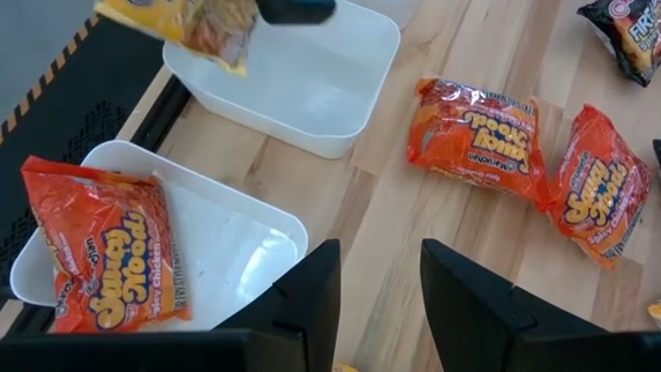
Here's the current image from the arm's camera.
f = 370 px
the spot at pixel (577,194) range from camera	14 inches
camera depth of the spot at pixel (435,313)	4 inches
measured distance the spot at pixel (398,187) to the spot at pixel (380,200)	1 inch
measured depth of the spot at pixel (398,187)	16 inches
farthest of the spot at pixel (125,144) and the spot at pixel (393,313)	the spot at pixel (393,313)
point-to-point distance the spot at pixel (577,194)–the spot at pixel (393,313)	8 inches
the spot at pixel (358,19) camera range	15 inches
